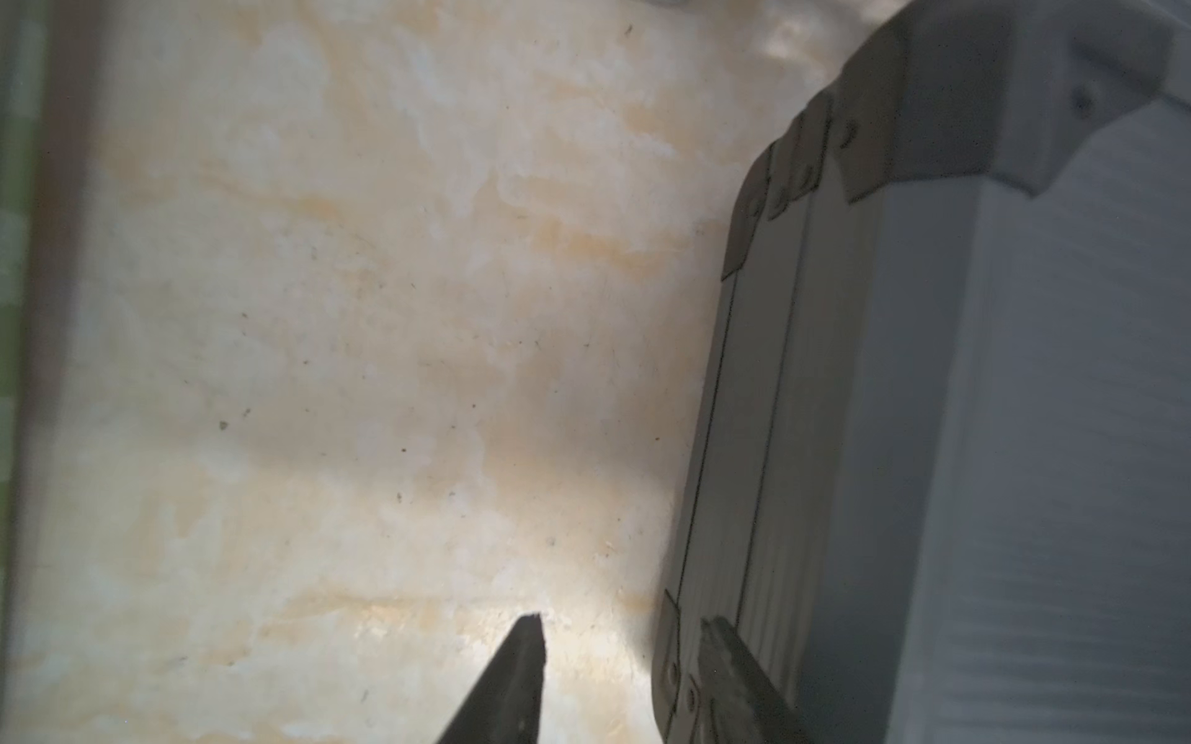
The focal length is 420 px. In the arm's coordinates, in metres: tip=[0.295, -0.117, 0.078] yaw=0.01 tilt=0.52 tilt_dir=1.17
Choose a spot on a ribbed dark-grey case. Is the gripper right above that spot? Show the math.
Ribbed dark-grey case: pixel (932, 533)
Spot straight below the gripper: (564, 523)
Offset right in the image: about 0.051 m
Offset up in the image: about 0.024 m, ignoring height (the point only appears below the landing spot because of the viewpoint)
Image right, in the arm's axes = (cos(yaw), sin(yaw)) = (cos(0.01), sin(0.01)) = (1.000, 0.010)
Image up, in the arm's axes = (-sin(yaw), cos(yaw)) = (-0.010, 1.000)
Move = offset right * image right + offset up * image up = 0.051 * (1.000, 0.010) + 0.024 * (-0.010, 1.000) = (0.051, 0.025) m
Goal = tip + move = (0.295, -0.117) + (0.051, 0.025) = (0.346, -0.092) m
Length of the move = sqrt(0.051^2 + 0.025^2) = 0.057 m
Lined up (within 0.02 m)? 0.057 >= 0.02, so no
